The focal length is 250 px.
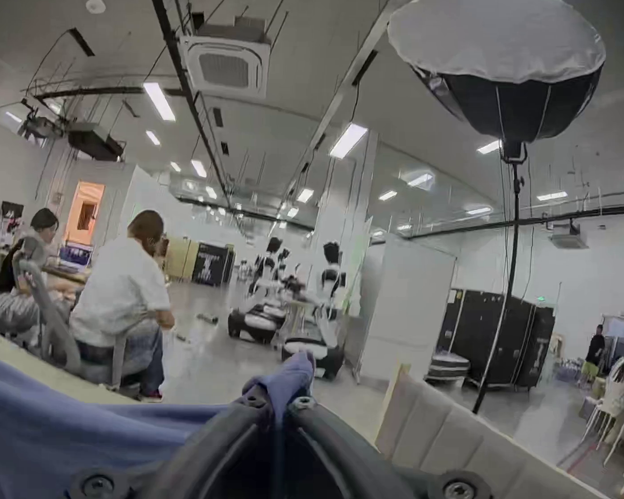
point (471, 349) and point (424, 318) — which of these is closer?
point (424, 318)

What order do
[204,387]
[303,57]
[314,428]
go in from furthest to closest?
1. [303,57]
2. [204,387]
3. [314,428]

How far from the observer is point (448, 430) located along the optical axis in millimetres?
564

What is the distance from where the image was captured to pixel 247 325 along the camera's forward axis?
3327mm

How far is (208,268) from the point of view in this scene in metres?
6.72

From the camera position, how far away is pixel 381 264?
303.7 centimetres

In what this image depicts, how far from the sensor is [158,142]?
6420 millimetres

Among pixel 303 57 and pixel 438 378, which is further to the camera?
pixel 303 57

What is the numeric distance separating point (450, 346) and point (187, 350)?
4.04 meters

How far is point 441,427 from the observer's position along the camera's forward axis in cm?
59.2

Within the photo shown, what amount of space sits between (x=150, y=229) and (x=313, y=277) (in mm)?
1928

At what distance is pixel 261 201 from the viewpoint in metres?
8.43

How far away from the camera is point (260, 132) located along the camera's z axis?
6.71 meters

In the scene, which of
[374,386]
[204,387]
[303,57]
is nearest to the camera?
[204,387]

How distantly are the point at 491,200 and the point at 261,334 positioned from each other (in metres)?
7.86

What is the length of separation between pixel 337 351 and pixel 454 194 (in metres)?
6.78

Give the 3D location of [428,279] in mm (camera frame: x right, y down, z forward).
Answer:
(1433, 342, 2925)

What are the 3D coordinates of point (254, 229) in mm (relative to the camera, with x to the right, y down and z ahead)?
(-1727, -620, 7594)

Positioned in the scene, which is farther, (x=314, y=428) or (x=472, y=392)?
(x=472, y=392)

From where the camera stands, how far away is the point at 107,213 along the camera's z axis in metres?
5.23

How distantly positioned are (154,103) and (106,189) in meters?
3.56

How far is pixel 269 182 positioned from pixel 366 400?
7.33 meters

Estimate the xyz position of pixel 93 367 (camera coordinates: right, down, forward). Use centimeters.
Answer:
(-98.9, 51.9, 77.3)
